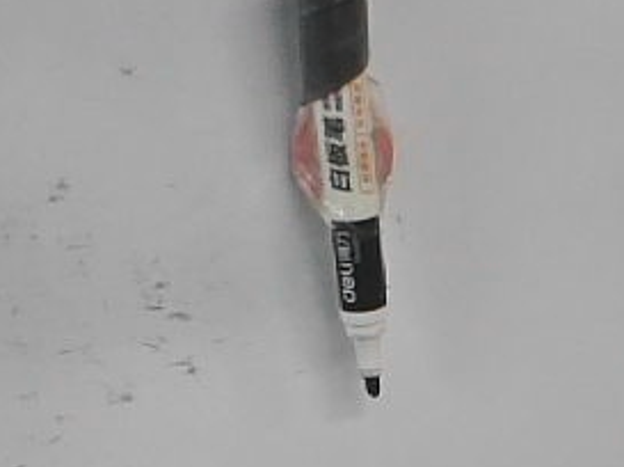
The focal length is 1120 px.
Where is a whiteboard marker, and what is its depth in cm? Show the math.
Position in the image: (339, 136)
Edges: (292, 153), (391, 149)
Apparent size = sqrt((391 - 292)**2 + (153 - 149)**2) = 99 px
Actual size ~ 2.8 cm
Distance from the camera = focal length * actual size / apparent size = 1120 * 2.8 / 99 = 31.7 cm
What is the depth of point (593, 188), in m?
0.34
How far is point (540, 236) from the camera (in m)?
0.34
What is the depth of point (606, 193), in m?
0.34
